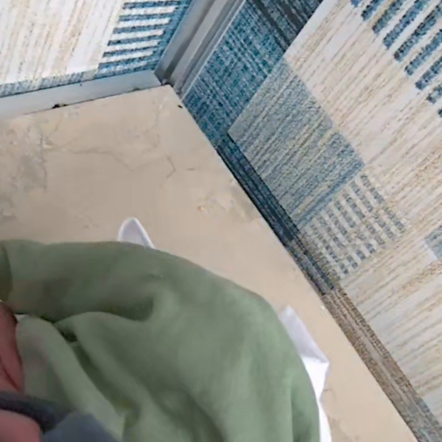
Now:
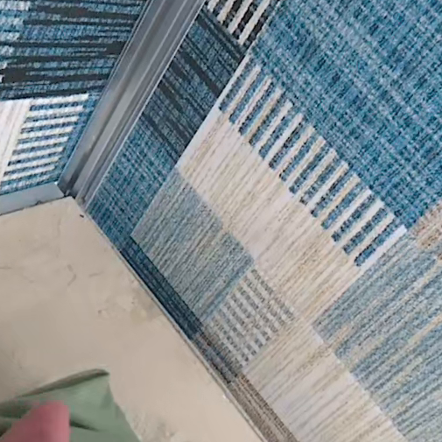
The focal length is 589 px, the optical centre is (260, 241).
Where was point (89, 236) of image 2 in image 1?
[187, 129]
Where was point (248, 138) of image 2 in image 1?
[371, 24]
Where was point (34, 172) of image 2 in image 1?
[133, 56]
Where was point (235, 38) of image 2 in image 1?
out of view
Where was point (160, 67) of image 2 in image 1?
out of view
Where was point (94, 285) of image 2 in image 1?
[194, 180]
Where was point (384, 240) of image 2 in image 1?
out of view
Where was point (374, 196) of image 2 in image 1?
out of view
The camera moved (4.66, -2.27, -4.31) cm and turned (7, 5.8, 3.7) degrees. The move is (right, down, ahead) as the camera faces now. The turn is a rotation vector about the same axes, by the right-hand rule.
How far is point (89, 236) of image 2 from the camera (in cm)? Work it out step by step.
In image 1: (187, 129)
Lens distortion: small, but non-square pixels can throw off triangulation
Estimated depth: about 63.6 cm
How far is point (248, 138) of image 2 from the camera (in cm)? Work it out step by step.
In image 1: (371, 24)
Lens distortion: small, but non-square pixels can throw off triangulation
Estimated depth: about 58.1 cm
